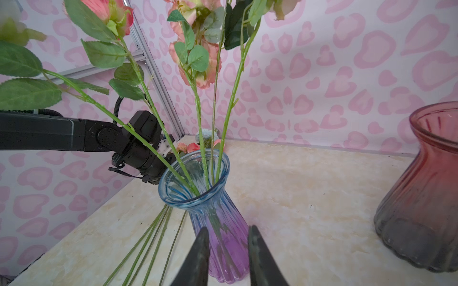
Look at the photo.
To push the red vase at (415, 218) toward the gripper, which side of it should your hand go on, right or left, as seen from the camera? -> Right
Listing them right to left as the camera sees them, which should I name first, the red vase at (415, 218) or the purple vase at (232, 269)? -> The red vase
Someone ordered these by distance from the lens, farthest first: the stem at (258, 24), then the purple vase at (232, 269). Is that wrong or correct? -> Wrong
